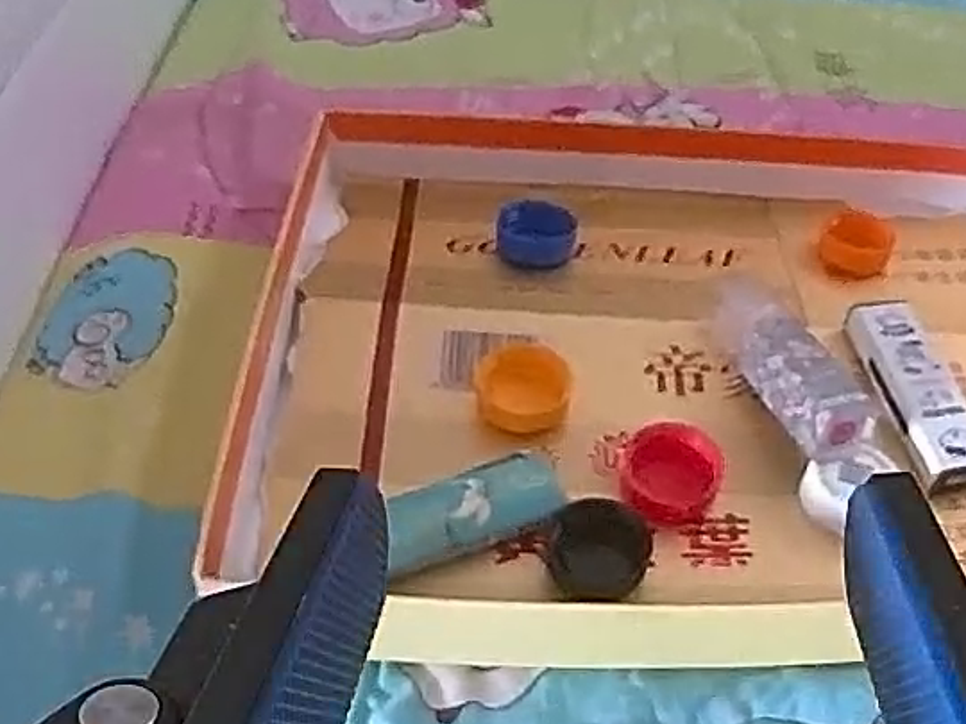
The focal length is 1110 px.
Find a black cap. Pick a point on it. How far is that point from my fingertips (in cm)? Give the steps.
Where the fingertips would meet: pixel (621, 498), depth ≈ 13.1 cm
Black cap: pixel (601, 542), depth ≈ 30.7 cm
Forward = object depth - fingertip depth = 30.7 - 13.1 = 17.6 cm
Right of the fingertips ≈ -0.6 cm
Down from the fingertips ≈ 6.0 cm
Distance = sqrt(forward^2 + right^2 + down^2) = sqrt(17.6^2 + (-0.6)^2 + 6.0^2) = 18.6 cm
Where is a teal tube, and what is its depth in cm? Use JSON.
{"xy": [467, 508], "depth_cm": 30.6}
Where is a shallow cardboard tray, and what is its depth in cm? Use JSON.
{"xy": [934, 285], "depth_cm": 43.3}
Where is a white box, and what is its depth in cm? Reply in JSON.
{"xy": [920, 390], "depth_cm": 36.4}
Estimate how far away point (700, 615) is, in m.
0.265
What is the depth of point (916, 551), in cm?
10.3
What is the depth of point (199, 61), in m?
0.528
